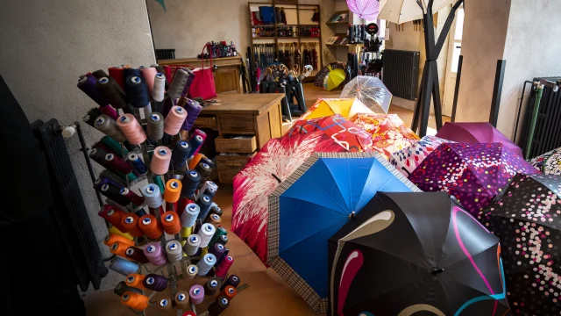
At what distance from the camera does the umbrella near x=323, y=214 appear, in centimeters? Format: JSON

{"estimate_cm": 243.7}

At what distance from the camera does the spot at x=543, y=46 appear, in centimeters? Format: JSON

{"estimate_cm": 415.0}

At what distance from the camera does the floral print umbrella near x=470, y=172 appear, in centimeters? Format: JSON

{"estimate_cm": 244.2}

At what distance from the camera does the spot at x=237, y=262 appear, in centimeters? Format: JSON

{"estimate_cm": 347.8}

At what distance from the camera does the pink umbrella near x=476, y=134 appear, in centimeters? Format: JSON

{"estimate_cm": 317.5}

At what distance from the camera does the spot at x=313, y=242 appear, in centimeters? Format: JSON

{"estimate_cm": 243.4}

